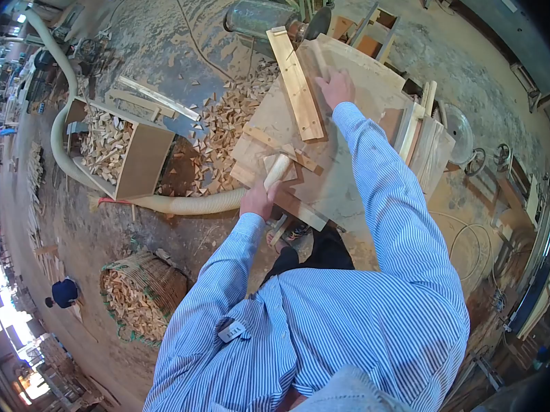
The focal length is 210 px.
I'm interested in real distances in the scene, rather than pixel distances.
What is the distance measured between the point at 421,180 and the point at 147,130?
1.441m

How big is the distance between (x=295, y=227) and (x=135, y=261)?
1256 millimetres

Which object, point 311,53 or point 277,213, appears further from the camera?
point 277,213

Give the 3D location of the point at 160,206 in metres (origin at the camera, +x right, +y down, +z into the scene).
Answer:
(-0.976, 0.004, 1.625)

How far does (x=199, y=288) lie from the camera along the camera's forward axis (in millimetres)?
387

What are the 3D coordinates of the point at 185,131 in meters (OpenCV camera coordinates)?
(-0.708, -0.601, 1.509)

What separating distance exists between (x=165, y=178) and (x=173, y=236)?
1.646 ft

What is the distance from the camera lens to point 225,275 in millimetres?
426

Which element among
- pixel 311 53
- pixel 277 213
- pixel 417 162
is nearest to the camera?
pixel 417 162

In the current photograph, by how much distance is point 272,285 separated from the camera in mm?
457

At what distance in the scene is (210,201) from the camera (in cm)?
148.4

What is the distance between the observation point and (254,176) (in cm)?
64.9

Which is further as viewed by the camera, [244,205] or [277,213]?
[277,213]

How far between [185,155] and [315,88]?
128.8cm

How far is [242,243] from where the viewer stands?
491 mm

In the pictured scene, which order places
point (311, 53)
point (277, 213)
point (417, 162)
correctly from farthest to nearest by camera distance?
point (277, 213), point (311, 53), point (417, 162)

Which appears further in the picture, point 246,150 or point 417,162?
point 246,150

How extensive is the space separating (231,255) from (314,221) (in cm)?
29.3

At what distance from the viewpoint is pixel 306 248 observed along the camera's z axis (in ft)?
4.999

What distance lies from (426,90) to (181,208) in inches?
72.09

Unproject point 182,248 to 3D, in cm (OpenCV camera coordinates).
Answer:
(-77.2, 35.9, 163.2)

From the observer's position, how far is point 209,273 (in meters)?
0.421

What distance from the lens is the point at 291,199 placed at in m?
0.636
